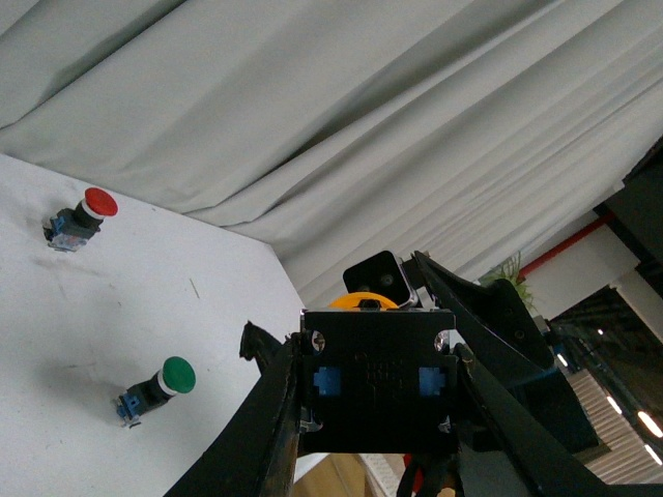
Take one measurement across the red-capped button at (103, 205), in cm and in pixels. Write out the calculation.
Physical span ≈ 3.7 cm
Opposite edges: (87, 189), (112, 214)
Span in the image = √((112 - 87)² + (214 - 189)²) = 35 px
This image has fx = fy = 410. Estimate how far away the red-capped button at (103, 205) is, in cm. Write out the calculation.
Distance from the camera = focal length · physical span / span in the image = 410 · 3.7 / 35 = 43.3 cm
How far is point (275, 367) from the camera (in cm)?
8.5
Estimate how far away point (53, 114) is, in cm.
44.6
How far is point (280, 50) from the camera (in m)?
0.518
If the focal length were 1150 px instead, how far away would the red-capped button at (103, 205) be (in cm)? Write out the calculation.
Distance from the camera = focal length · physical span / span in the image = 1150 · 3.7 / 35 = 121.6 cm
